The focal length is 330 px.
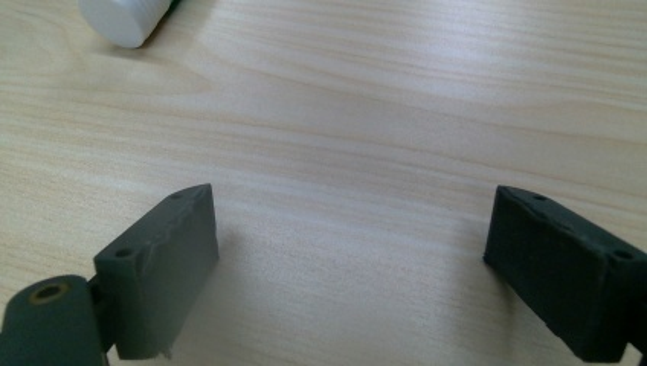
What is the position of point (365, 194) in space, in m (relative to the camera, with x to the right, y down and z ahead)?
(0.015, 0.004, 0.114)

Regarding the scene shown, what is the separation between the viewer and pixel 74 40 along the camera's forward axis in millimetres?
149

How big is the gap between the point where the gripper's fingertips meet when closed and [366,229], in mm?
11

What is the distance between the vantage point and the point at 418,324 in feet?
0.310

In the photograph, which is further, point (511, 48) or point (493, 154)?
point (511, 48)

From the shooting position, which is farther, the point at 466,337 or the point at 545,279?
the point at 466,337

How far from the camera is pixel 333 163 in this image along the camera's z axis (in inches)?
4.70

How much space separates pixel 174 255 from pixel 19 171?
3.75 inches

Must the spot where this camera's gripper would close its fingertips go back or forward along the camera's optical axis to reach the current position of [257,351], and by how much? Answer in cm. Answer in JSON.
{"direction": "back", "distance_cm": 2.1}

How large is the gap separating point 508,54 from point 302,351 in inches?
5.80

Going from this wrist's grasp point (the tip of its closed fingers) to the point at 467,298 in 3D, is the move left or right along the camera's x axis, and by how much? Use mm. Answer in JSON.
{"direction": "right", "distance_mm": 34}

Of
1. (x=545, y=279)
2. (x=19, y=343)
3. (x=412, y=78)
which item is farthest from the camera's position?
(x=412, y=78)

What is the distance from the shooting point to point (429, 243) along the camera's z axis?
0.106m

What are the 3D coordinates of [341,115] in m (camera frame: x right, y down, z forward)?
(0.007, -0.026, 0.130)

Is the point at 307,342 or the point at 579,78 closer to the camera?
the point at 307,342

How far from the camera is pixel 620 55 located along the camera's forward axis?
0.482 feet

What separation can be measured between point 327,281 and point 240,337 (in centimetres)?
2.9

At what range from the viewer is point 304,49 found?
0.147 meters

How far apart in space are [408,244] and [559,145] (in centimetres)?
7.3

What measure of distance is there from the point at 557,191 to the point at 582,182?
11mm

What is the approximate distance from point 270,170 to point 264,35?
2.80 inches

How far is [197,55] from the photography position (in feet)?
0.474

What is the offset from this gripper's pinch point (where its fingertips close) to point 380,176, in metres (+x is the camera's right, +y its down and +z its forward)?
(0.012, -0.009, 0.005)

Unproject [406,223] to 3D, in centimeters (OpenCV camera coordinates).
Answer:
(2.7, 1.3, 10.9)

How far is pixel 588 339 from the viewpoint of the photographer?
0.207 ft

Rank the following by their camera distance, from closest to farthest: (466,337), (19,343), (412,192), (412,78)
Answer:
(19,343)
(466,337)
(412,192)
(412,78)

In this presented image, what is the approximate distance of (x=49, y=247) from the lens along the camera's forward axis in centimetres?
10.4
